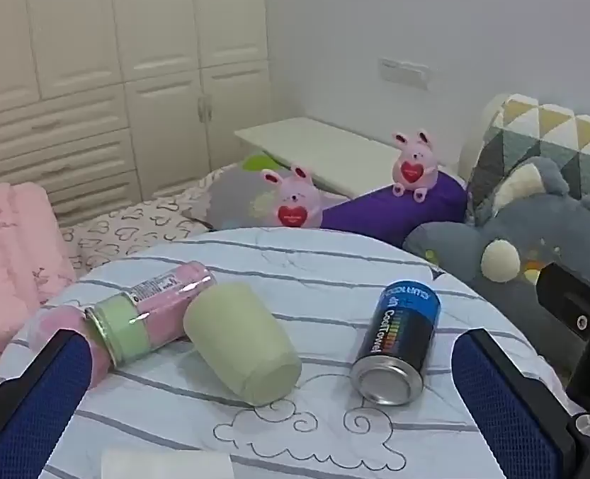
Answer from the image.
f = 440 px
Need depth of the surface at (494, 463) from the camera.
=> The surface at (494, 463) sits about 29.2 cm away.
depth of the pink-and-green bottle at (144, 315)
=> Roughly 39.6 cm.
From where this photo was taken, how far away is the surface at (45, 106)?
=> Looks like 165.4 cm.
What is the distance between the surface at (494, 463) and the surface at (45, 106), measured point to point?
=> It comes to 201.4 cm.
